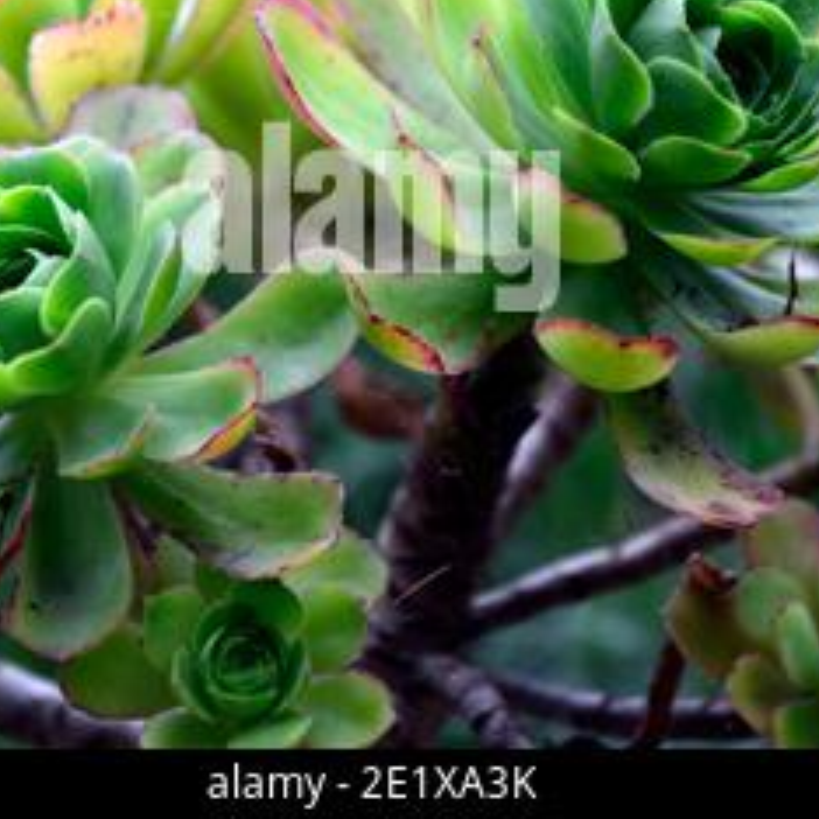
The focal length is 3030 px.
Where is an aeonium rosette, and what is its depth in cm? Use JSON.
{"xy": [610, 124], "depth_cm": 57.4}
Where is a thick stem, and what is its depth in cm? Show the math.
Position in the image: (446, 526)
Opposite edges: (400, 740), (512, 341)
Apparent span = √((512 − 400)² + (740 − 341)²) = 414 px
Actual span ≈ 8.4 cm
Distance = focal length × actual span / apparent span = 3030 × 8.4 / 414 = 61.5 cm
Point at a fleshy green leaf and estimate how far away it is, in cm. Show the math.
Position in the image: (71, 568)
Opposite edges: (61, 656), (78, 481)
Apparent span = √((78 − 61)² + (656 − 481)²) = 176 px
Actual span ≈ 3.3 cm
Distance = focal length × actual span / apparent span = 3030 × 3.3 / 176 = 56.8 cm
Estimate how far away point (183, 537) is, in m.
0.577
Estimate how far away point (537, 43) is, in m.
0.579
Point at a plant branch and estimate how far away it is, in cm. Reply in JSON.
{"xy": [631, 554], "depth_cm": 64.4}
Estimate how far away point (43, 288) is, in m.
0.559
